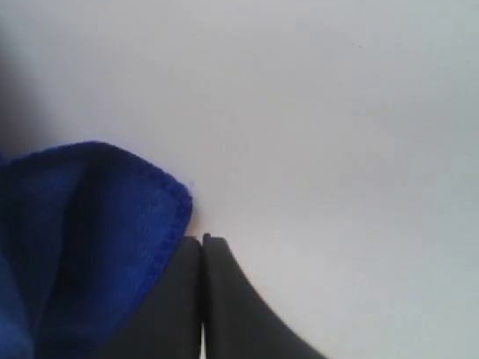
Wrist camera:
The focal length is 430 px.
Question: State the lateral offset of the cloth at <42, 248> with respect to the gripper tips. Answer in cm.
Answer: left by 5.6cm

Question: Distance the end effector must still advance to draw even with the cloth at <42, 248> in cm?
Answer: around 3.4cm

